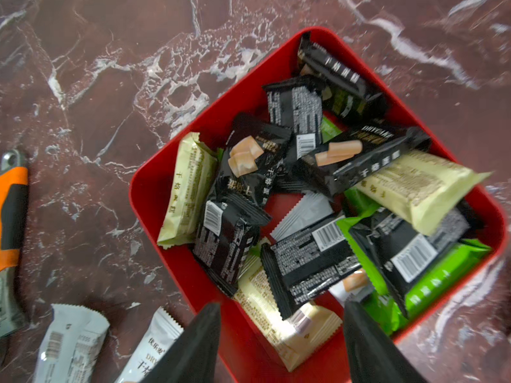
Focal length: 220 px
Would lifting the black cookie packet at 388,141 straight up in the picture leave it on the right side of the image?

yes

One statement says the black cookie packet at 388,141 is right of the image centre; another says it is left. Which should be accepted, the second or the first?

the first

